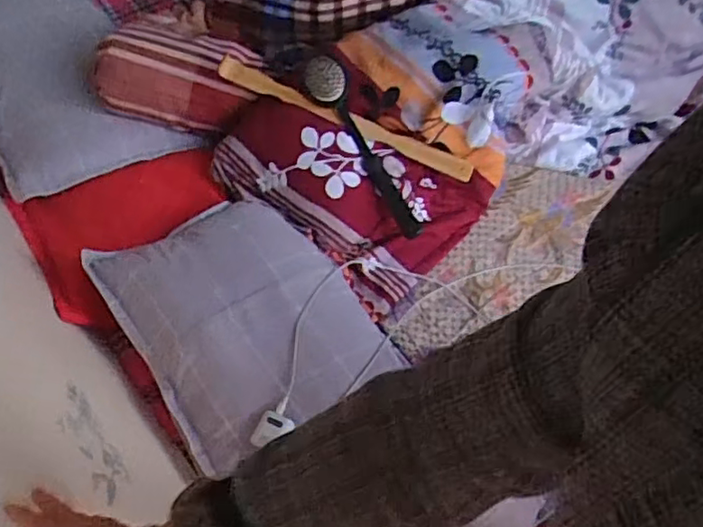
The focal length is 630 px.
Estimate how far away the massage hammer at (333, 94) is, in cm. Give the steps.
Edge pixels: (316, 54), (407, 237)
Physical span across the line of sight ≈ 33.4 cm
Span in pixels = √((407 − 316)² + (237 − 54)²) = 204 px
Depth = focal length × physical span / span in pixels = 630 × 33.4 / 204 = 103.1 cm
